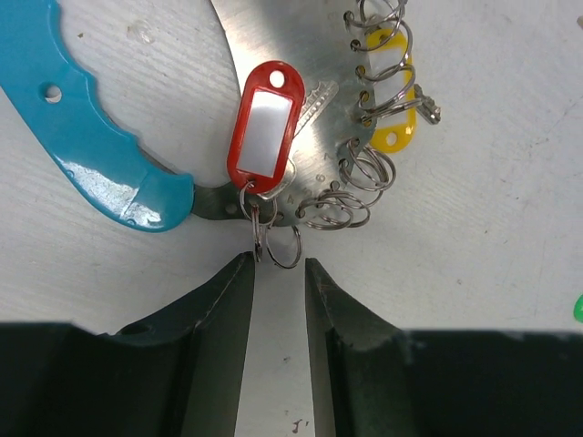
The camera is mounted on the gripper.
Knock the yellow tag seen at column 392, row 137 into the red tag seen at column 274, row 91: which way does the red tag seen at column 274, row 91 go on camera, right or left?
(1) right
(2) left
2

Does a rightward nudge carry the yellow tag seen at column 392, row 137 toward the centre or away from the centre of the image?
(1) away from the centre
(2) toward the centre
1

